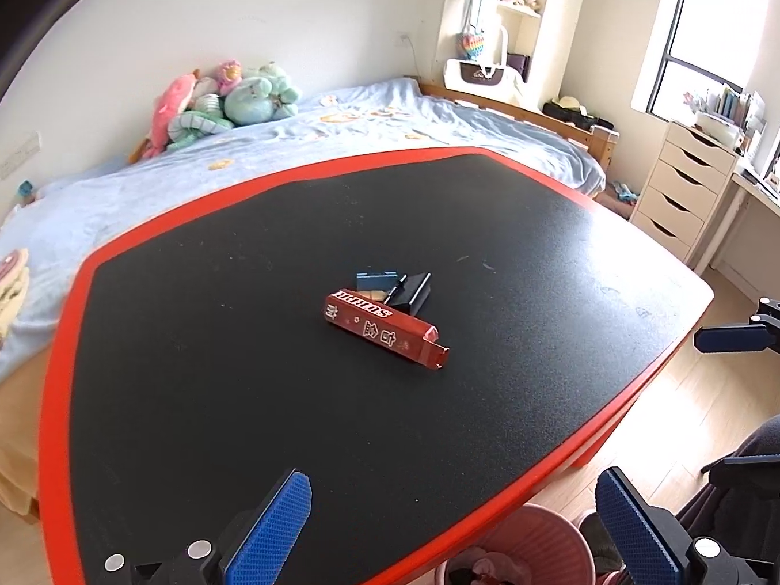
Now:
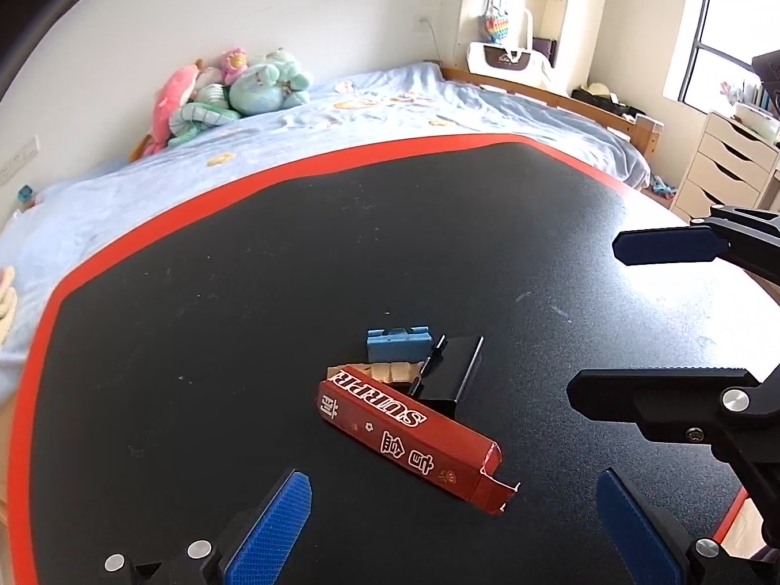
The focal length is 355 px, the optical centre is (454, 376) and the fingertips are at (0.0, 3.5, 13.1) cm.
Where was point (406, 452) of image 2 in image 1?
[378, 332]
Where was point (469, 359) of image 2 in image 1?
[420, 284]
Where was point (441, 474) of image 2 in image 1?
[400, 344]
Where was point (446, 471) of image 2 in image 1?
[403, 342]
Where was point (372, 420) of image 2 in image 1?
[358, 315]
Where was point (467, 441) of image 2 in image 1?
[416, 324]
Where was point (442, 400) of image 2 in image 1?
[402, 304]
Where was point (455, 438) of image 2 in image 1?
[408, 323]
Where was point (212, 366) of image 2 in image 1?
[245, 298]
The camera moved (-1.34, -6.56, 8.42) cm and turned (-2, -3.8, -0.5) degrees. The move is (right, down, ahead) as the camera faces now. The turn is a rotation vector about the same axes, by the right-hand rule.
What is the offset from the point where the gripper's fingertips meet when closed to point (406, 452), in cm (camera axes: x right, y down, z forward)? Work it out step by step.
In image 1: (378, 332)
Lens distortion: small
Corrected for the turn = (378, 332) rotated by (2, 3.8, 0.5) degrees = (402, 319)
Disparity in y = 319 - 452 = -133 px
Pixels from centre = 319 - 376 = -57 px
Depth = (focal length × move down - pixels from centre × move ahead) / disparity = (355 × (-6.56) - (-57) × 8.42) / (-133) = (-2328.8 - (-479.94)) / (-133) = -1848.86 / (-133) = 13.9 cm
Right of the camera = (x - centre x) × depth / focal length = (406 - 454) × 13.9 / 355 = -1.9 cm
Down from the camera = (y - centre y) × depth / focal length = (452 - 376) × 13.9 / 355 = 3.0 cm
Offset = (right, down, depth) - fingertips = (-1.9, 3.0, 13.9) - (0.0, 3.5, 13.1) = (-1.9, -0.5, 0.8) cm
Would closing now pinch that exact spot? maybe
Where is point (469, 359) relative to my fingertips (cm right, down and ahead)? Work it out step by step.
In image 1: (420, 284)
Lens distortion: small
Corrected for the turn = (420, 284) rotated by (2, 3.8, 0.5) degrees = (444, 271)
Disparity in y = 271 - 359 = -88 px
Pixels from centre = 271 - 376 = -105 px
Depth = (focal length × move down - pixels from centre × move ahead) / disparity = (355 × (-6.56) - (-105) × 8.42) / (-88) = (-2328.8 - (-884.1)) / (-88) = -1444.7 / (-88) = 16.4 cm
Right of the camera = (x - centre x) × depth / focal length = (469 - 454) × 16.4 / 355 = 0.7 cm
Down from the camera = (y - centre y) × depth / focal length = (359 - 376) × 16.4 / 355 = -0.8 cm
Offset = (right, down, depth) - fingertips = (0.7, -0.8, 16.4) - (0.0, 3.5, 13.1) = (0.7, -4.3, 3.3) cm
Would closing now pinch that exact spot? no
